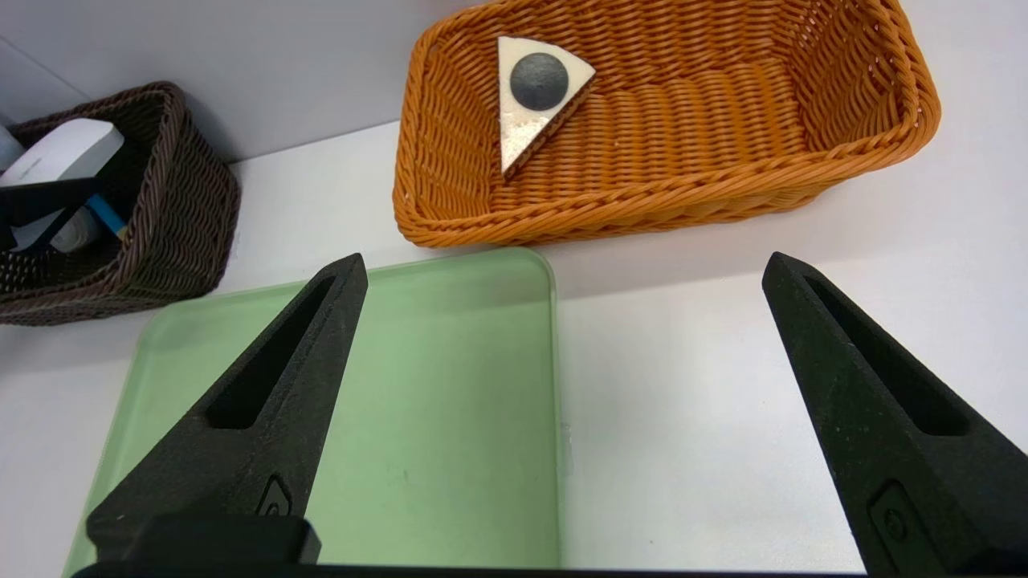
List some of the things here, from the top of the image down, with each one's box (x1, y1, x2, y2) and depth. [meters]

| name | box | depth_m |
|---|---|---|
| orange wicker basket | [394, 0, 940, 246] | 0.383 |
| cake slice | [498, 37, 595, 178] | 0.359 |
| dark brown wicker basket | [0, 82, 239, 325] | 0.428 |
| green tray | [85, 248, 561, 568] | 0.344 |

